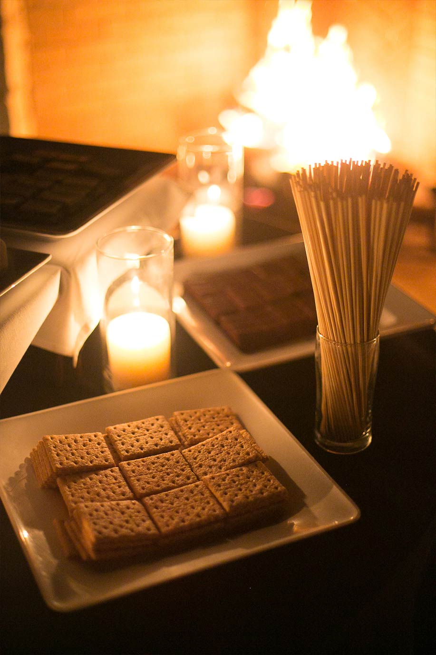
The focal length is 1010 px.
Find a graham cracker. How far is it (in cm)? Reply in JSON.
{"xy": [114, 524], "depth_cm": 92.5}
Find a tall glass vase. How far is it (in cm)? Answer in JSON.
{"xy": [345, 393], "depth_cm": 104.4}
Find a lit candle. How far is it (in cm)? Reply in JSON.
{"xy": [138, 349], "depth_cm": 115.9}
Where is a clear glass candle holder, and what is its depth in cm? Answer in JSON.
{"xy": [136, 306], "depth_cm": 120.5}
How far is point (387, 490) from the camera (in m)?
1.03
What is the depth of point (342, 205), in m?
0.93
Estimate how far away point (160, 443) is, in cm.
103.0
